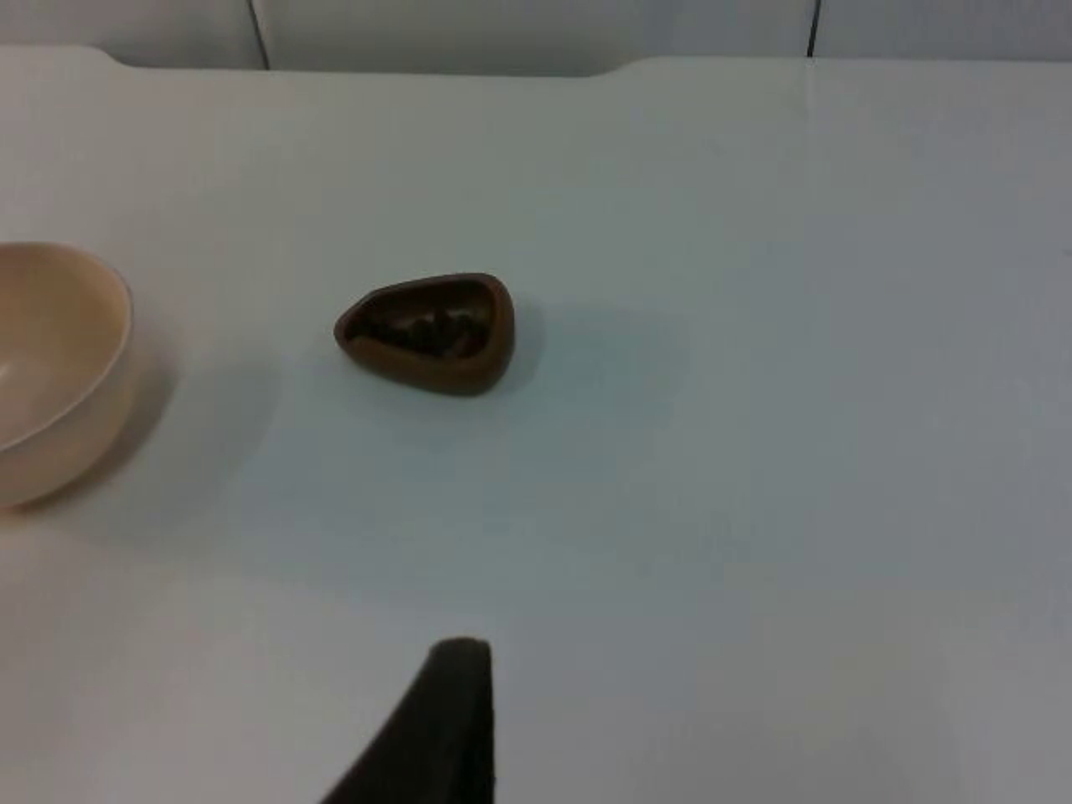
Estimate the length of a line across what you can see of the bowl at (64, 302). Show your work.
True span ≈ 12.0 cm
Opposite edges: (66, 483), (67, 247)
Span in the image = √((67 − 66)² + (483 − 247)²) = 236 px
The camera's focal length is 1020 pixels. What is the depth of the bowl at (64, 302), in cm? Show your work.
Distance from the camera = focal length × true span ÷ span in the image = 1020 × 12.0 ÷ 236 = 51.9 cm
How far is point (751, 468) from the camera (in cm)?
49.0
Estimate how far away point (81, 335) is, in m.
0.53
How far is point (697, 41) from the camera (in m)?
0.72
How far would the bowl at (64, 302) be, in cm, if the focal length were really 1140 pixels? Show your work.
Distance from the camera = focal length × true span ÷ span in the image = 1140 × 12.0 ÷ 236 = 58.0 cm
